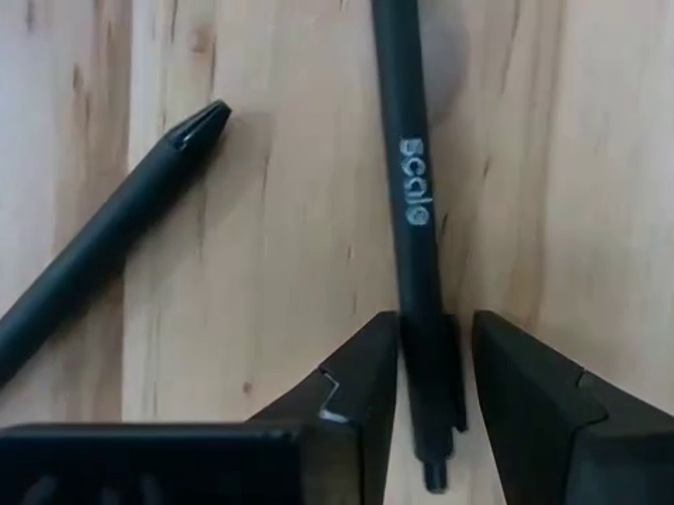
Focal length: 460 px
**Lateral offset direction of the black pen near (87, 261) relative to the TCP: left or right?
[A] right [B] left**
B

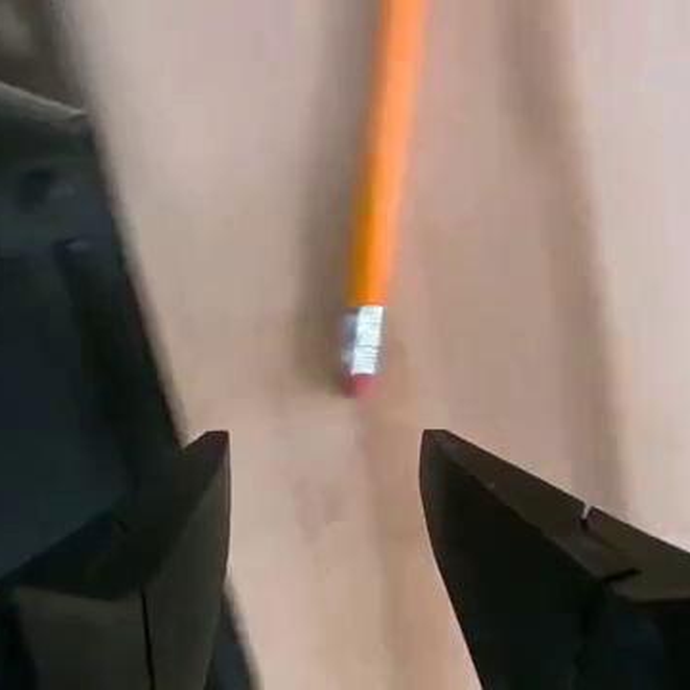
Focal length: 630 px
**Lateral offset direction of the orange pencil relative to the TCP: left or right?
[A] right [B] left**
A

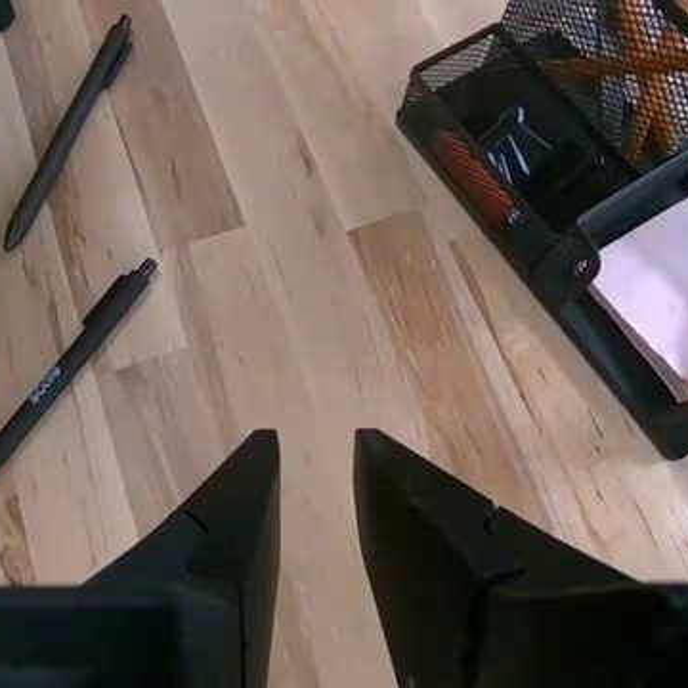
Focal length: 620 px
**Lateral offset direction of the organizer near (549, 180) relative to the TCP: left or right?
[A] right [B] left**
A

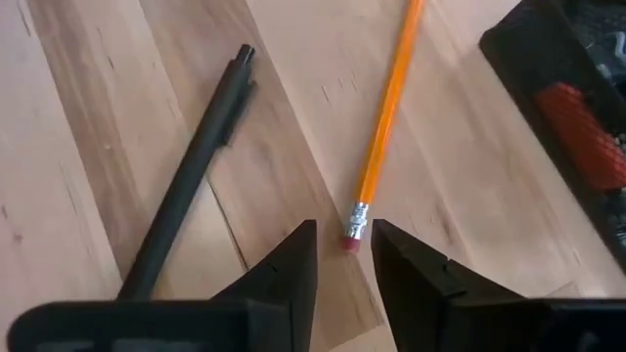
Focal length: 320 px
**Lateral offset direction of the orange pencil relative to the TCP: left or right?
[A] left [B] right**
B

